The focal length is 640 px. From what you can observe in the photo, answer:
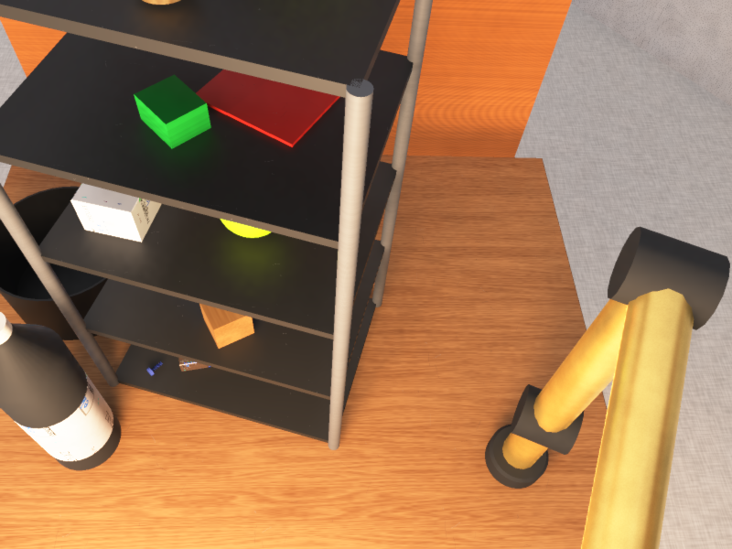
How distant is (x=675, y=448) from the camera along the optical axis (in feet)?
5.519

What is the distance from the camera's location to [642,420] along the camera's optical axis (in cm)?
43.4

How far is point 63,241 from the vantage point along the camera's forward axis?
2.148ft

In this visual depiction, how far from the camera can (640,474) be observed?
422 millimetres

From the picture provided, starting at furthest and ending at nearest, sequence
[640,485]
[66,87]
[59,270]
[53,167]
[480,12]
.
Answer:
[480,12] → [59,270] → [66,87] → [53,167] → [640,485]

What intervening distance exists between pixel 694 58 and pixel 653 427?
2.517 meters

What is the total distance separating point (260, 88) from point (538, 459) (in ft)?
1.934

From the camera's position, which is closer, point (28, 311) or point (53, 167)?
point (53, 167)

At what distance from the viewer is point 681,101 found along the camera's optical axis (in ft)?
8.119

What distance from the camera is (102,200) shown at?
62.7cm

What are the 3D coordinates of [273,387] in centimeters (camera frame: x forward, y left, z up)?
(90.2, 13.2, -16.0)

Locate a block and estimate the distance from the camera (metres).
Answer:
[173,111], 0.519 metres

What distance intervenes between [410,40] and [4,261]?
69.0 cm

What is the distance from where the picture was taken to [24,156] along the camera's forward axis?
0.517 meters

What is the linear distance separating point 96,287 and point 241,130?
42.5cm

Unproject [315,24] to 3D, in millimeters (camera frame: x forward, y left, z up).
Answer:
(395, 31, 155)

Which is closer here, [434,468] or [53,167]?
[53,167]

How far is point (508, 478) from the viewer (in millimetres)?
830
